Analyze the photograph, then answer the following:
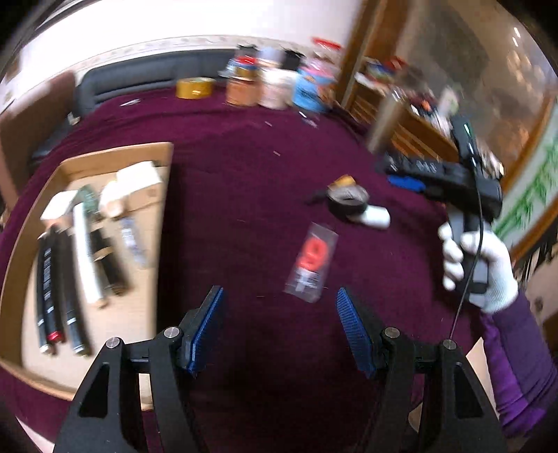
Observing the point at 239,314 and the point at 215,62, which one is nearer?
the point at 239,314

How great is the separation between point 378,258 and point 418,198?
0.244m

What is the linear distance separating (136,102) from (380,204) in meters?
0.693

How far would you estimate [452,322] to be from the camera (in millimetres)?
208

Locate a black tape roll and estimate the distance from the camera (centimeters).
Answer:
(347, 204), 26.0 centimeters

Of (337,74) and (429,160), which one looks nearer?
(429,160)

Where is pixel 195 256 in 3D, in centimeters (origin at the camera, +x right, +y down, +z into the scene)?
(-8.3, 2.1, 19.9)

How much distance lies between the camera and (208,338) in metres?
0.080

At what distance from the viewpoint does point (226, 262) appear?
8.01 inches

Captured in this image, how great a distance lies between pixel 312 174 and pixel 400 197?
0.184 m

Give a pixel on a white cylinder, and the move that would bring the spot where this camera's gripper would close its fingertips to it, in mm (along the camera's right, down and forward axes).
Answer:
(375,216), offset (126, -61, 134)

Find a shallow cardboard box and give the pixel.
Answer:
[41, 208]

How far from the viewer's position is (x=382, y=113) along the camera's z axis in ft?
1.300

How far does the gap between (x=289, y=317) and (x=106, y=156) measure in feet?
1.060

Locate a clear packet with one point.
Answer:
[311, 262]

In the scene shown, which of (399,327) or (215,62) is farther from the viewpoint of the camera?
(215,62)

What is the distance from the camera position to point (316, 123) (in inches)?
19.24

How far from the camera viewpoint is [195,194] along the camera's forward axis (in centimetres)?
25.1

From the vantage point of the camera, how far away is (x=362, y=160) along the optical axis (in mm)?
420

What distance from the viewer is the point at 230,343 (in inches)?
6.16

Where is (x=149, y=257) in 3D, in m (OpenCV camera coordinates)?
(-0.130, 0.021, 0.184)
